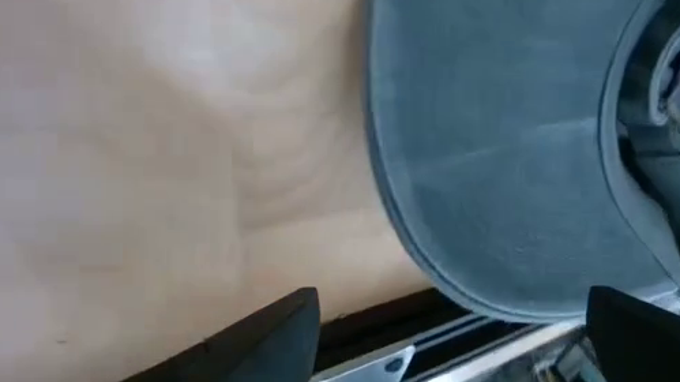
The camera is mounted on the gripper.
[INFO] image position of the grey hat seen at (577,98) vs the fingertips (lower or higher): higher
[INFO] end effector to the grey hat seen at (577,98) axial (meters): 0.049
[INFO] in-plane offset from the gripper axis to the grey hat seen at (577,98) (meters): right 0.043, up 0.046
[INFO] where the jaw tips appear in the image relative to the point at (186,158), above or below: below
